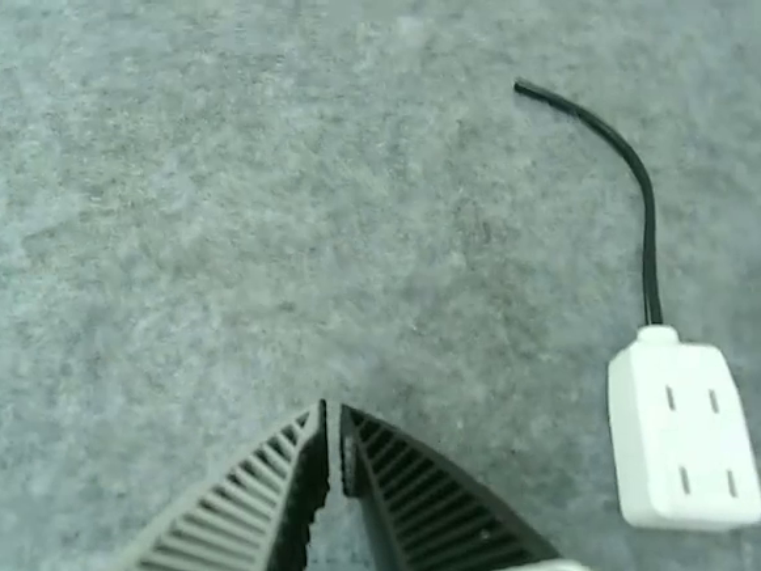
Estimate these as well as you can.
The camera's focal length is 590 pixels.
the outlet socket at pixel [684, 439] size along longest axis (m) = 0.057
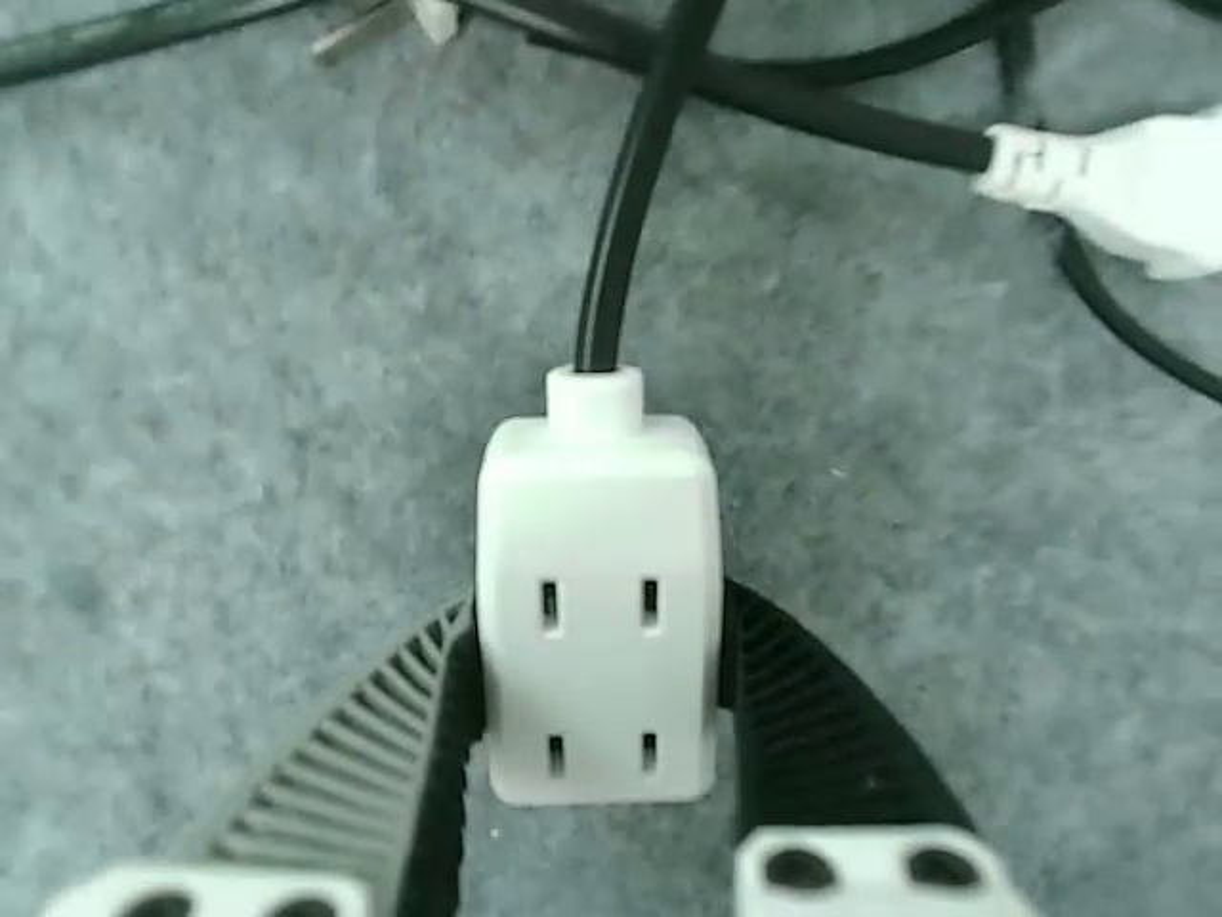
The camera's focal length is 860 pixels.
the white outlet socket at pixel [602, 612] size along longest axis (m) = 0.056
